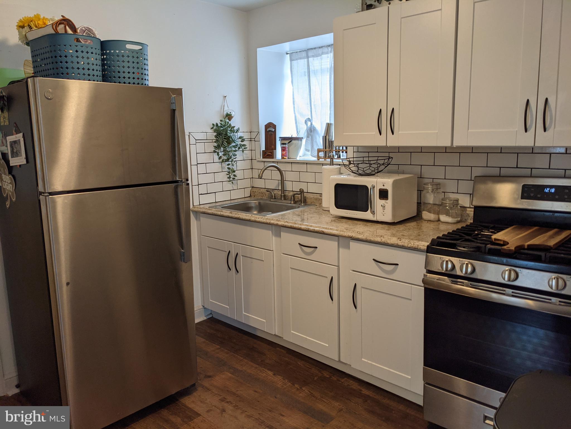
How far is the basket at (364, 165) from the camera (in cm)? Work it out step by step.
Opposite edges: (341, 161), (391, 161)
Actual span: about 31.2 cm
Span in pixels = 391 - 341 = 50 px
Focal length: about 440 px
Depth = focal length * actual span / span in pixels = 440 * 31.2 / 50 = 274.6 cm
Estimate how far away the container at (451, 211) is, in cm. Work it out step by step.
Opposite edges: (450, 197), (450, 223)
Actual span: about 15.4 cm
Span in pixels = 223 - 197 = 26 px
Depth = focal length * actual span / span in pixels = 440 * 15.4 / 26 = 260.6 cm
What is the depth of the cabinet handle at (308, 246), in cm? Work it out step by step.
Opposite edges: (298, 244), (317, 248)
Actual span: about 11.6 cm
Span in pixels = sqrt((317 - 298)^2 + (248 - 244)^2) = 19 px
Depth = focal length * actual span / span in pixels = 440 * 11.6 / 19 = 268.6 cm
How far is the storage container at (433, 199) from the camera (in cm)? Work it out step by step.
Opposite edges: (432, 182), (432, 221)
Actual span: about 23.7 cm
Span in pixels = 221 - 182 = 39 px
Depth = focal length * actual span / span in pixels = 440 * 23.7 / 39 = 267.4 cm
